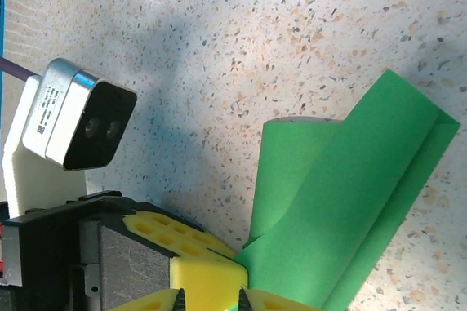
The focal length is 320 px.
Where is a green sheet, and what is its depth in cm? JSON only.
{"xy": [339, 186], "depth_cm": 11.2}
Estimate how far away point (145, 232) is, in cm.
14.6
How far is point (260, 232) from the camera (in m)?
0.15
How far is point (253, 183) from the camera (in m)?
0.15
